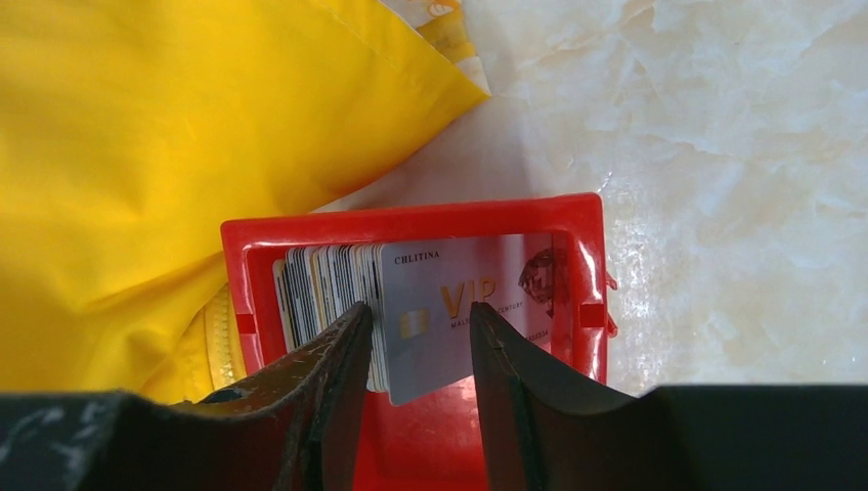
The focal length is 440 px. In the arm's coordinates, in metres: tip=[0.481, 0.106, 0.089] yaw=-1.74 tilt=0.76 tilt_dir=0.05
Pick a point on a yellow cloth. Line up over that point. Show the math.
Yellow cloth: at (200, 113)
Where the gripper would land: (422, 309)
Gap right in the image ≈ -0.092 m
Gap up in the image ≈ 0.069 m
Image right, in the arm's axes = (cos(yaw), sin(yaw)) = (cos(-1.74), sin(-1.74)) = (-0.168, -0.986)
Image up, in the arm's axes = (-sin(yaw), cos(yaw)) = (0.986, -0.168)
Move = gap right × image right + gap up × image up = -0.092 × (-0.168, -0.986) + 0.069 × (0.986, -0.168) = (0.083, 0.079) m
Goal = tip + move = (0.481, 0.106) + (0.083, 0.079) = (0.564, 0.185) m
Distance to move = √(0.083² + 0.079²) = 0.115 m
Lined up before moving (within 0.02 m)? 0.115 ≥ 0.02, so no
